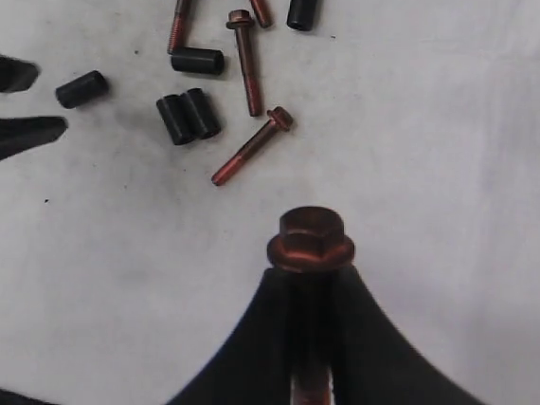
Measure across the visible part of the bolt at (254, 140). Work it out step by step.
True span ≈ 7.0 cm
Endpoints: (214, 174), (287, 113)
Span in the image = √((287 - 214)² + (174 - 113)²) = 95 px
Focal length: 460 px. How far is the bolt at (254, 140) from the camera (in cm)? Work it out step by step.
Distance = focal length × true span / span in the image = 460 × 7.0 / 95 = 33.9 cm
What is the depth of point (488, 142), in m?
0.306
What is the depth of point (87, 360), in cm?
35.9
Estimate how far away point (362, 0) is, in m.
0.322
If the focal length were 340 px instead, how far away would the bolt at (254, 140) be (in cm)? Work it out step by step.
Distance = focal length × true span / span in the image = 340 × 7.0 / 95 = 25.1 cm
